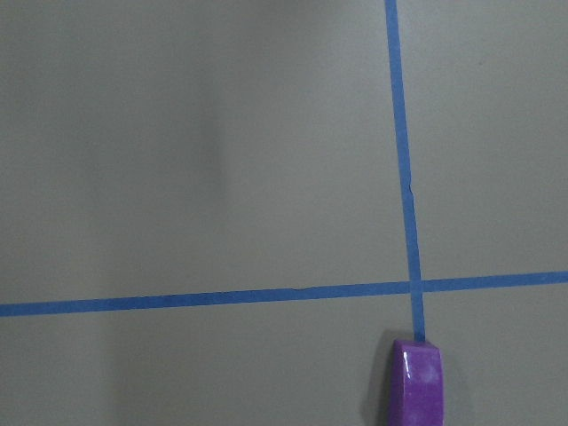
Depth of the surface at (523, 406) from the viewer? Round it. Around 13 in.
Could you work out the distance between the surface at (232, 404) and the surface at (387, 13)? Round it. roughly 14 in
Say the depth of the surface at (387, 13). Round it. 14 in.
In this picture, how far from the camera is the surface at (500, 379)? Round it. The camera is 13 in from the surface at (500, 379).
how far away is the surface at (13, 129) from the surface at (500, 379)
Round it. Approximately 18 in.
